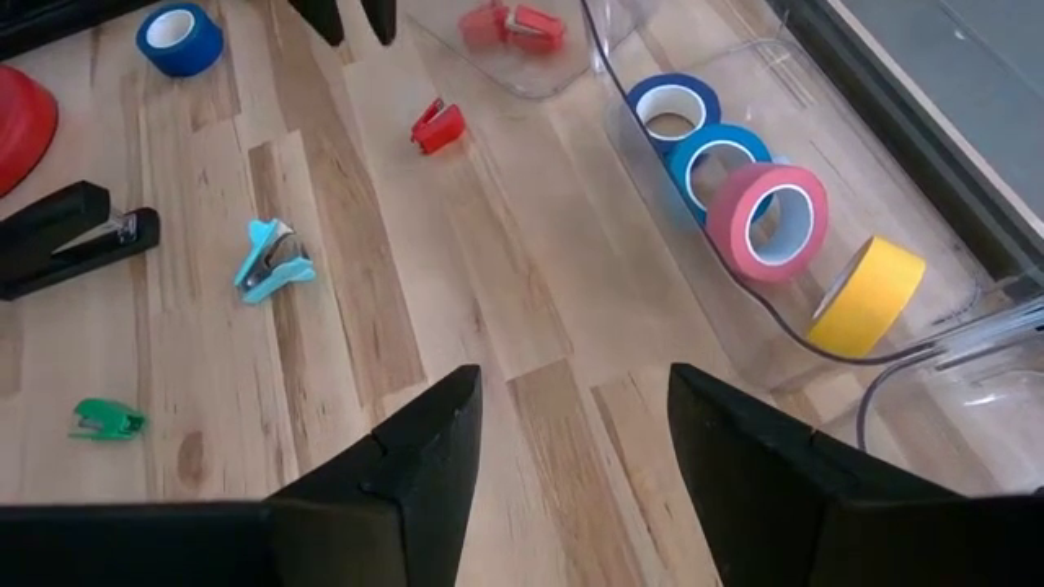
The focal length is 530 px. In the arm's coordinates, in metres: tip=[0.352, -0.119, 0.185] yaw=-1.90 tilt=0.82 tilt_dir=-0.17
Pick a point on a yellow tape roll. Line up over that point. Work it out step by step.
Yellow tape roll: pixel (871, 291)
Where the gripper would land: (612, 486)
Gap right in the image: about 0.123 m
Gap up in the image: about 0.075 m
Image right, in the arm's axes = (cos(yaw), sin(yaw)) = (cos(-1.90), sin(-1.90)) = (-0.323, -0.946)
Image up, in the arm's axes = (-sin(yaw), cos(yaw)) = (0.946, -0.323)
Move = gap right * image right + gap up * image up = 0.123 * (-0.323, -0.946) + 0.075 * (0.946, -0.323) = (0.031, -0.141) m
Goal = tip + move = (0.352, -0.119) + (0.031, -0.141) = (0.383, -0.260) m
Length of the move = sqrt(0.031^2 + (-0.141)^2) = 0.144 m
Lined up to begin with (within 0.02 m)? 0.144 >= 0.02, so no
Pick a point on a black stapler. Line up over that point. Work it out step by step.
Black stapler: pixel (67, 235)
Where the gripper would land: (612, 486)
Gap right in the image: about -0.357 m
Gap up in the image: about 0.160 m
Image right, in the arm's axes = (cos(yaw), sin(yaw)) = (cos(-1.90), sin(-1.90)) = (-0.323, -0.946)
Image up, in the arm's axes = (-sin(yaw), cos(yaw)) = (0.946, -0.323)
Move = gap right * image right + gap up * image up = -0.357 * (-0.323, -0.946) + 0.160 * (0.946, -0.323) = (0.267, 0.286) m
Goal = tip + move = (0.352, -0.119) + (0.267, 0.286) = (0.619, 0.167) m
Length of the move = sqrt(0.267^2 + 0.286^2) = 0.391 m
Lined up to begin with (within 0.02 m)? 0.391 >= 0.02, so no
